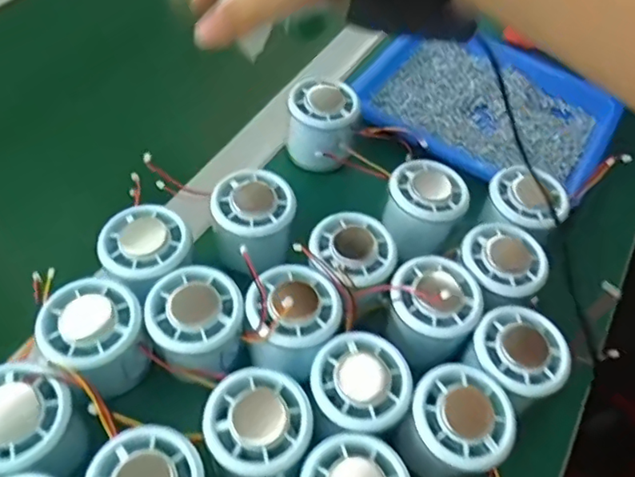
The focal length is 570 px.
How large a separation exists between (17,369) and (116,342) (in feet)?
0.170

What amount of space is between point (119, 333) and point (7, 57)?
2.587ft

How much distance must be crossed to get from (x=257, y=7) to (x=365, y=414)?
0.763 feet

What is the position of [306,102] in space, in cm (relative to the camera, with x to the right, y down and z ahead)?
(-0.9, -10.8, 45.6)

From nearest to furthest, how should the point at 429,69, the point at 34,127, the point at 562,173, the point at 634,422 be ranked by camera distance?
the point at 562,173 → the point at 429,69 → the point at 634,422 → the point at 34,127

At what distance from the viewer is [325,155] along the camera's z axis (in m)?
0.460

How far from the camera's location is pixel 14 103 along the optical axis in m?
0.962

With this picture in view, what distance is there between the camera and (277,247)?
1.421ft

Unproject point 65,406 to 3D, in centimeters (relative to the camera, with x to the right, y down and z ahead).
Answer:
(-13.3, 8.8, 30.2)

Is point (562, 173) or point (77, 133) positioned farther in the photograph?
point (77, 133)

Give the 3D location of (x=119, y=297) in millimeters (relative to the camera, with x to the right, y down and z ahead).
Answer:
(-118, 35, 341)

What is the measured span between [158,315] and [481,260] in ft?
0.693

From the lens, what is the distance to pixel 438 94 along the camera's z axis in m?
0.554

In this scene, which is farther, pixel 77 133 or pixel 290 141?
pixel 77 133

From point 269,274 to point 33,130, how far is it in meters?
0.811

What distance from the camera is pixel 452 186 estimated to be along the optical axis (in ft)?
1.372

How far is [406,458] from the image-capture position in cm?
35.2

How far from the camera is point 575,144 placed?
0.528m

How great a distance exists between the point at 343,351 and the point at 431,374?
2.05 inches

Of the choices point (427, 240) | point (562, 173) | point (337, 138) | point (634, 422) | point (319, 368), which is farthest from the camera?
point (634, 422)

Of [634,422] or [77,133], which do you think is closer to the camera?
[634,422]

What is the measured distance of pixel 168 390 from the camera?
38.8 cm

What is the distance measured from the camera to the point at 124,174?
3.523 feet
